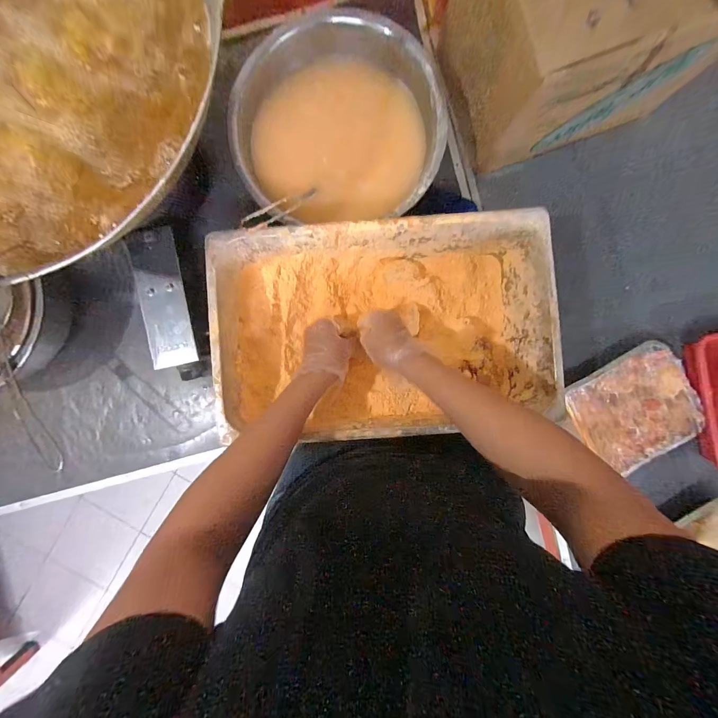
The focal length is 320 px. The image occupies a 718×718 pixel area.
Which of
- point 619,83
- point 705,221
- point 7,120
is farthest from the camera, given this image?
point 705,221

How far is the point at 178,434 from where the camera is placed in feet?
2.092

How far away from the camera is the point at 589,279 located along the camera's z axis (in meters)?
0.659

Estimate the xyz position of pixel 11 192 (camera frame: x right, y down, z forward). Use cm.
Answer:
(-39.7, -19.1, 36.8)

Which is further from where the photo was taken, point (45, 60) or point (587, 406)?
point (587, 406)

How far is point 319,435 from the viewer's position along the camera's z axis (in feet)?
1.573

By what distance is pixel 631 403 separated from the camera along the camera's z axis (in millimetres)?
612

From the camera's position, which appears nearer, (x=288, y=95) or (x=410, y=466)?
(x=410, y=466)

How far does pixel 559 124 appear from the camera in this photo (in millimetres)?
519

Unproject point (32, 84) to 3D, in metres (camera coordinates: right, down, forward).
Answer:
(-0.364, -0.306, 0.359)

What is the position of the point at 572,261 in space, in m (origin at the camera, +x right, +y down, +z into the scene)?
(0.461, -0.209, 0.693)

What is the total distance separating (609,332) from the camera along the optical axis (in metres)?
0.646

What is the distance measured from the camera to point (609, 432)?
24.00 inches

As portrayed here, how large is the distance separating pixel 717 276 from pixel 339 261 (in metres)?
0.689

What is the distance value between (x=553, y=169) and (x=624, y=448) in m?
0.575

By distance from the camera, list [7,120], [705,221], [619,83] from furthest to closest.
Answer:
[705,221]
[619,83]
[7,120]

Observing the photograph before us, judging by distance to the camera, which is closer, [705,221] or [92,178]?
[92,178]

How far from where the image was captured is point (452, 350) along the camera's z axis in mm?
592

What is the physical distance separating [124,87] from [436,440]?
1.894 feet

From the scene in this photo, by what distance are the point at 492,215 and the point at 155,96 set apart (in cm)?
45.8

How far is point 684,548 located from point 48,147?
717 millimetres

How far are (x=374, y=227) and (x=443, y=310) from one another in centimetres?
21.4

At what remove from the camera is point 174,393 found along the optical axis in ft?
2.082
